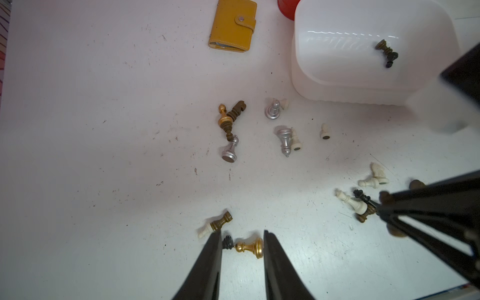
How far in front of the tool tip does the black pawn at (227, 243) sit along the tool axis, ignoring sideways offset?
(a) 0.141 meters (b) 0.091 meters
b
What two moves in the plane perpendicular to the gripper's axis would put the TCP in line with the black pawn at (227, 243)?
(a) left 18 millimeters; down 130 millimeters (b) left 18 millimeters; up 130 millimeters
a
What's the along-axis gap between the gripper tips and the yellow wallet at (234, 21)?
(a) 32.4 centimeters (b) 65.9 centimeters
a
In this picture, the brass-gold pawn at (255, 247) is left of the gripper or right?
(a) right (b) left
a
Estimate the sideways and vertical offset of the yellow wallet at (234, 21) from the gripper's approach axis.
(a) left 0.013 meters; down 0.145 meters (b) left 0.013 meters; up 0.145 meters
b
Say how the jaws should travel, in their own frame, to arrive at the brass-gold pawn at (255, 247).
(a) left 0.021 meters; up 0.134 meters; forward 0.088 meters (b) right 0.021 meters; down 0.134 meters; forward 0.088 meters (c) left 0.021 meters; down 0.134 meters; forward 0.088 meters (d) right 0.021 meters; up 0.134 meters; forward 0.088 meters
b
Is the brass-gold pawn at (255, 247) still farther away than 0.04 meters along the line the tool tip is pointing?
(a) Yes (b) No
a
